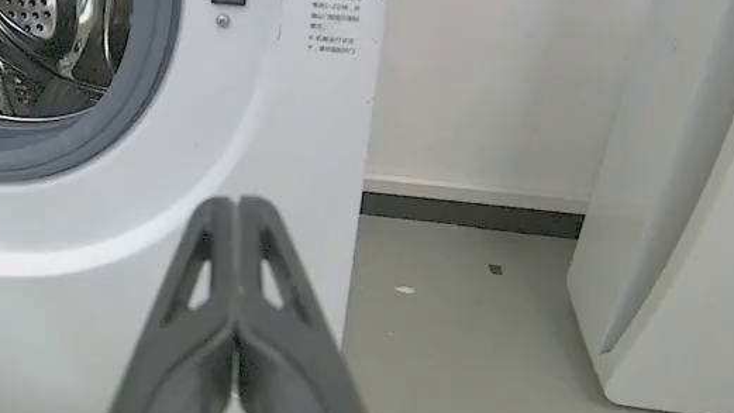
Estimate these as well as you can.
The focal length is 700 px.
### Would you say the spot at x=114, y=128 sits under 30 centimeters away from the camera?
No

### Which has the larger depth value, the spot at x=713, y=227 or the spot at x=82, y=66?
Probably the spot at x=82, y=66.

### Distance from camera to the spot at x=662, y=24: does it exceed 30 centimeters?
Yes

### Camera-to-spot at x=0, y=370 range?
That's 58.6 centimeters.

### How far is the spot at x=665, y=291 from the spot at x=0, y=370?
Roughly 62.5 centimeters.

### I want to know how far the spot at x=28, y=229 is from the spot at x=662, y=24.
Roughly 61.9 centimeters.

### How far apart, point to point, are the spot at x=114, y=128 and the spot at x=713, y=227?
The distance is about 51.9 centimeters.

### What's the depth of the spot at x=665, y=291 in this frame?
It's roughly 72.3 centimeters from the lens.

